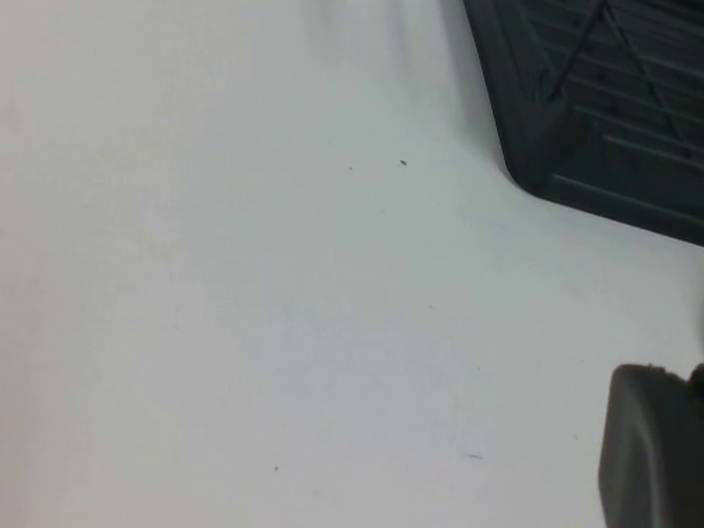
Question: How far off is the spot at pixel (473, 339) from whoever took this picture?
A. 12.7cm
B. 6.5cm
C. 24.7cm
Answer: C. 24.7cm

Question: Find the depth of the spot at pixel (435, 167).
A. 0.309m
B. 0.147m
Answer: A. 0.309m

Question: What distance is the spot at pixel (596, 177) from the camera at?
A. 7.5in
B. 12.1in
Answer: B. 12.1in

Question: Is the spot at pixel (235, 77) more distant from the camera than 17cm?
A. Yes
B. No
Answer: A. Yes

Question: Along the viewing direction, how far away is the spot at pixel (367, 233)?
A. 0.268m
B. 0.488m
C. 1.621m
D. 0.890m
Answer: A. 0.268m

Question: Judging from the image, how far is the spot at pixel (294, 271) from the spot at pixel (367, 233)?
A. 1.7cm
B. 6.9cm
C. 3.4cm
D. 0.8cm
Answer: C. 3.4cm

